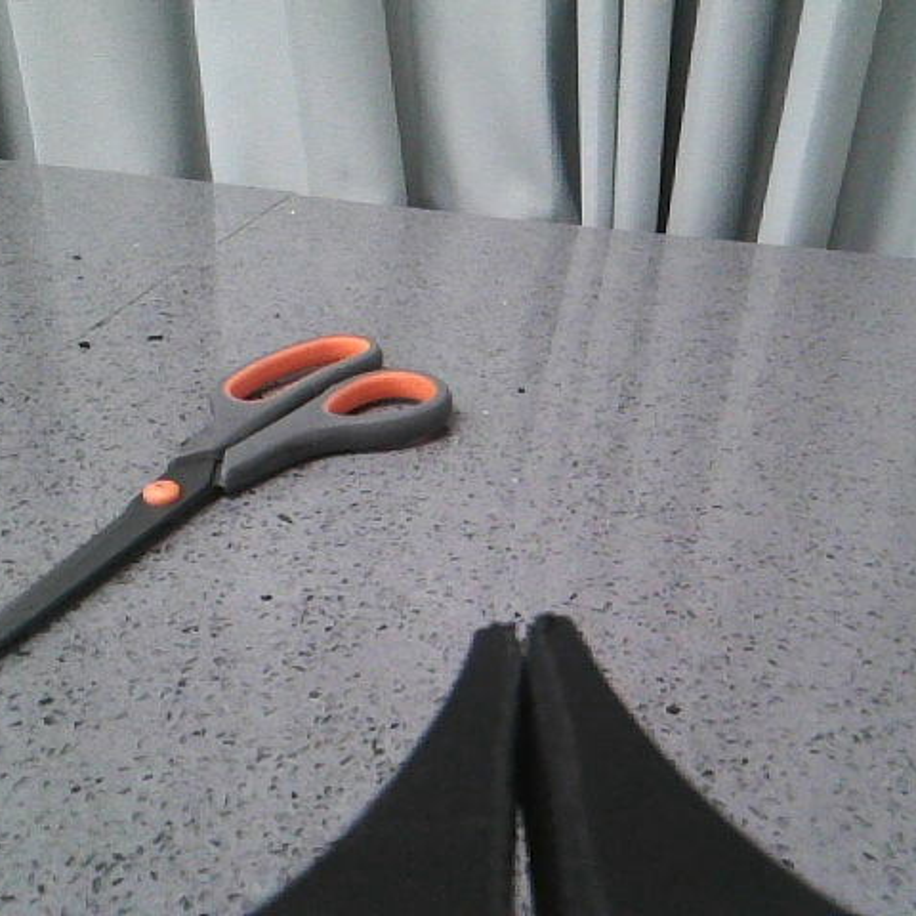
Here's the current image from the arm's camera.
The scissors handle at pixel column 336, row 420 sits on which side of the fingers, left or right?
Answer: left
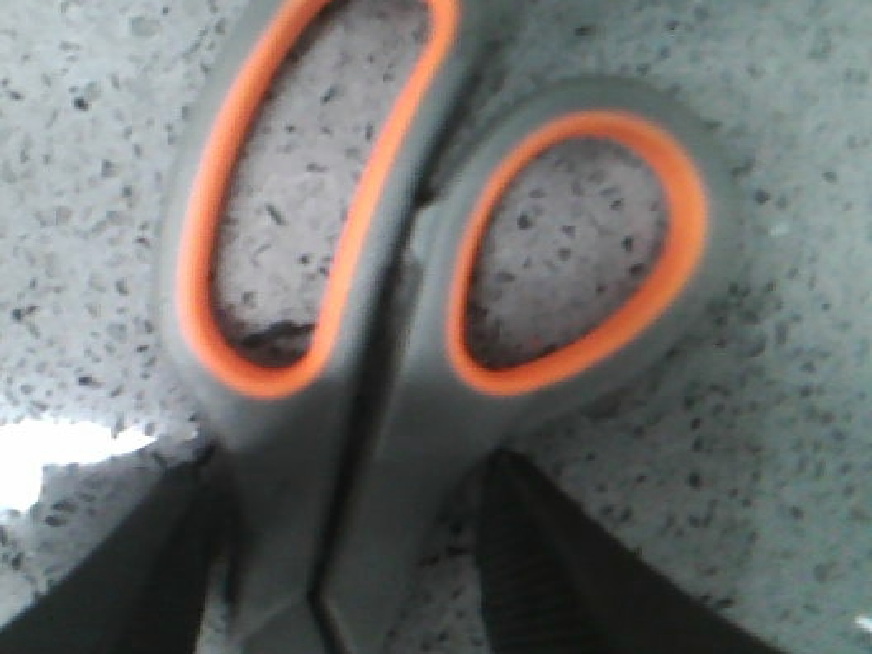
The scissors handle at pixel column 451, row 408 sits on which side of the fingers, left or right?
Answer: right
